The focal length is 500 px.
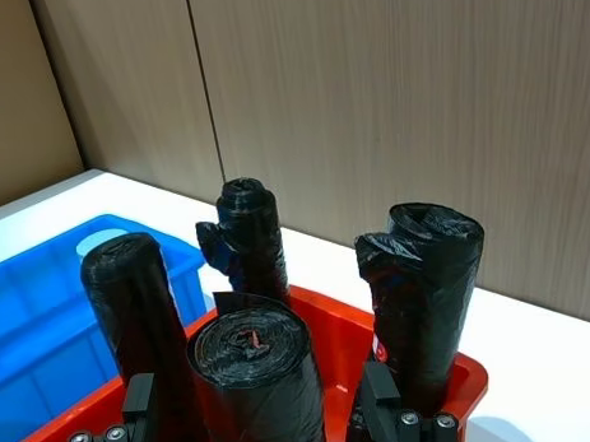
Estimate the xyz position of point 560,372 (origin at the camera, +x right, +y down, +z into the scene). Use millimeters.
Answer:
(186, 107, 369)

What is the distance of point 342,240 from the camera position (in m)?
0.560

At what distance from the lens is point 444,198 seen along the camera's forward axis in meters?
0.452

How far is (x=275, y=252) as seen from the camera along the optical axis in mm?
316

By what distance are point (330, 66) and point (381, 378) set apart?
370 millimetres

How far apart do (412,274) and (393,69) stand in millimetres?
247

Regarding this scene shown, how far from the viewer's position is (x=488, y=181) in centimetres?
41.9

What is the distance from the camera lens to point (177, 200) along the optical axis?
726mm

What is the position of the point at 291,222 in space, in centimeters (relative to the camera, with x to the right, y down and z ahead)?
(-0.6, 0.2, 60.4)

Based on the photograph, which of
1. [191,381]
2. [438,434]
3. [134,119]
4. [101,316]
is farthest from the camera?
[134,119]

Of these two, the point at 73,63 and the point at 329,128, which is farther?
the point at 73,63

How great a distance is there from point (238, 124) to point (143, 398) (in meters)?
0.478

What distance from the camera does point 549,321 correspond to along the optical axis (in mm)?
418

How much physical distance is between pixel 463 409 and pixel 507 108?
227mm

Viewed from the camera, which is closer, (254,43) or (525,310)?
(525,310)

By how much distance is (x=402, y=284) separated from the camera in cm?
24.3

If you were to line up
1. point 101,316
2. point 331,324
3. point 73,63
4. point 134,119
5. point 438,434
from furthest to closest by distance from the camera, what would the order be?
point 73,63
point 134,119
point 331,324
point 101,316
point 438,434

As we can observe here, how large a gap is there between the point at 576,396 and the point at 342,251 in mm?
258

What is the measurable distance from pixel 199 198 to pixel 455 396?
1.676 feet

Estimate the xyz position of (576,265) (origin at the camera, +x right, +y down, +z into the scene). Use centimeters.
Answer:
(21.4, 3.4, 40.1)

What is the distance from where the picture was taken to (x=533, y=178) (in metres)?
0.394

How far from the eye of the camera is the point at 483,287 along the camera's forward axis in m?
0.465

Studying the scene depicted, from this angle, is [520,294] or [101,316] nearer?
[101,316]
